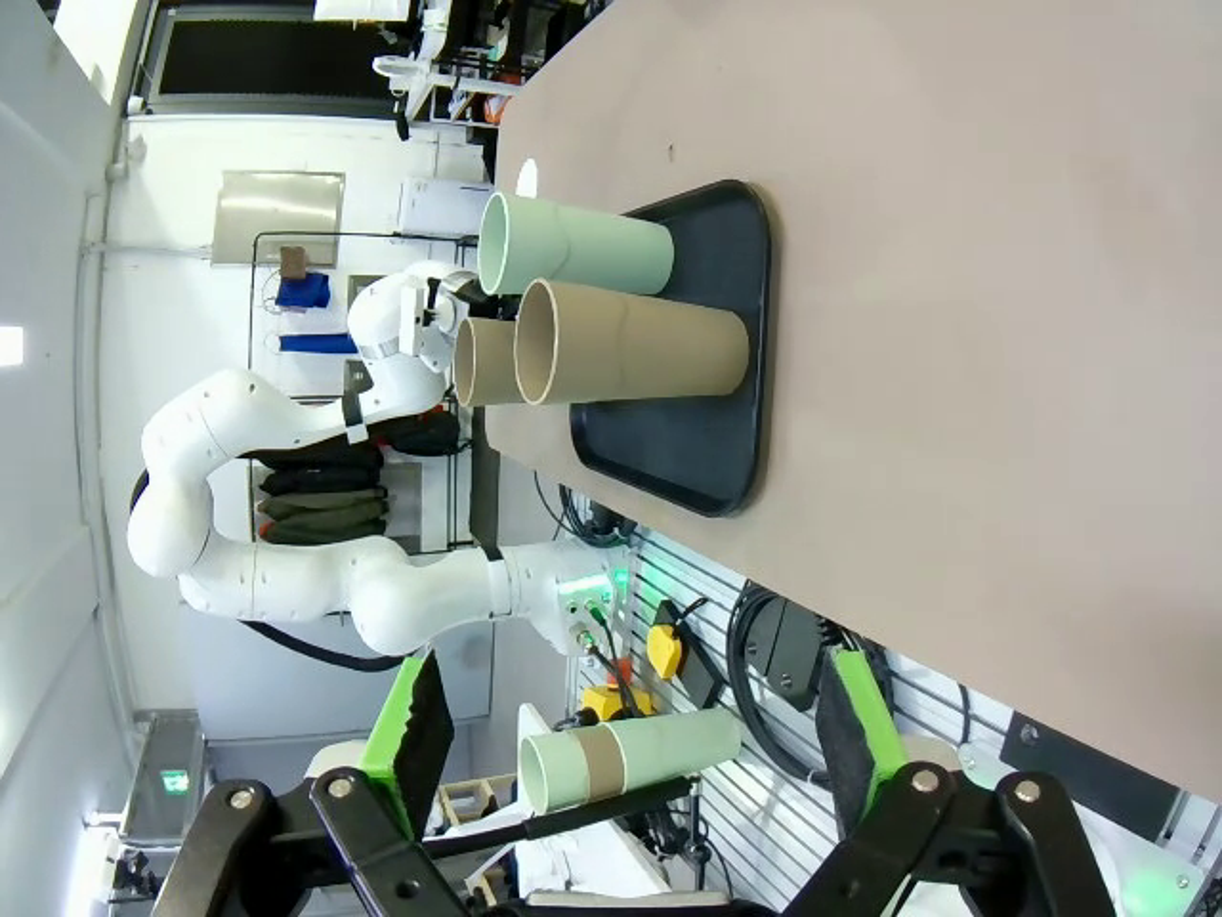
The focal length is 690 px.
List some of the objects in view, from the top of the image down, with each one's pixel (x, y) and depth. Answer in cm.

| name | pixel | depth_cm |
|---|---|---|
| silver metal panel | [251, 205] | 368.2 |
| blue cloth | [312, 291] | 383.9 |
| brown cup | [571, 342] | 42.7 |
| blue cloth | [342, 344] | 398.5 |
| black tray | [699, 455] | 57.0 |
| green exit sign | [176, 782] | 348.4 |
| silver metal panel | [772, 830] | 71.4 |

